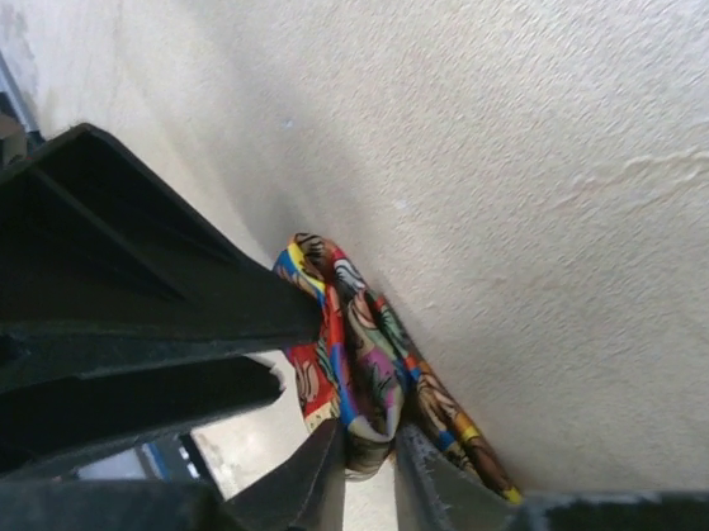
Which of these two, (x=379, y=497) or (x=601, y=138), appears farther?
(x=379, y=497)

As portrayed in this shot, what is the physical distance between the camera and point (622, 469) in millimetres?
111

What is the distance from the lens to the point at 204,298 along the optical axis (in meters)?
0.141

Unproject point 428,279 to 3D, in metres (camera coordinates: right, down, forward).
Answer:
(0.019, 0.004, 0.143)

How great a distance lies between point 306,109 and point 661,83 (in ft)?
0.335

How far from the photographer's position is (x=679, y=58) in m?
0.085

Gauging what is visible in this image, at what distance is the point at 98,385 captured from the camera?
5.99 inches

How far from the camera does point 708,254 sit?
88 millimetres

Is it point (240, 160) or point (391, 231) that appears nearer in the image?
point (391, 231)

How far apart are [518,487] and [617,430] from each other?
36 millimetres

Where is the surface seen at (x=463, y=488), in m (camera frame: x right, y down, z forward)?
(0.018, 0.037, 0.088)

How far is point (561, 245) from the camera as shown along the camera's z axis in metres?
0.110

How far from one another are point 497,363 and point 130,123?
236 millimetres

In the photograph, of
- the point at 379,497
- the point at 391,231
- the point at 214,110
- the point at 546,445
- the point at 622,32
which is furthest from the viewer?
the point at 214,110

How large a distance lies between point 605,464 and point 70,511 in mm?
111

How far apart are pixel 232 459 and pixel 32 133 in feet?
1.069

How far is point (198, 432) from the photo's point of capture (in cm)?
33.1

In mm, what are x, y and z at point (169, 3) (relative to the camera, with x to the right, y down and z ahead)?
(-71, -101, 218)

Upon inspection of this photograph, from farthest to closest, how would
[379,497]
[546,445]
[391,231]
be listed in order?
[379,497]
[391,231]
[546,445]

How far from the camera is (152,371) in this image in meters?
0.161

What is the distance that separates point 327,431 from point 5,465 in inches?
3.09

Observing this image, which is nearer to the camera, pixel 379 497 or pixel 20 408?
pixel 20 408

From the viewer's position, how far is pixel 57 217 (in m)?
0.129
